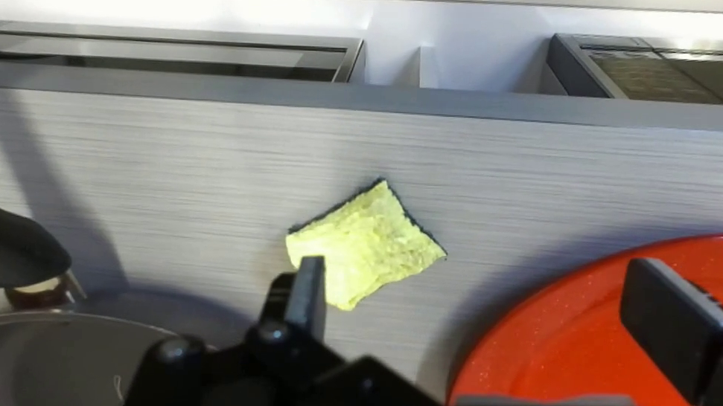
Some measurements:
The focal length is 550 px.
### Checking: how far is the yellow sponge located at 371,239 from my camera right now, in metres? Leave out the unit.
0.272

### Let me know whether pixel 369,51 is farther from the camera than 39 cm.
yep

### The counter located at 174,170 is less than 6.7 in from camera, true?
nope

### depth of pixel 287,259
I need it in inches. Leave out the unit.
12.0

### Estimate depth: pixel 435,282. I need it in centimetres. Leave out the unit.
29.9

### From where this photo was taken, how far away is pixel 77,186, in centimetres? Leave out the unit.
29.7

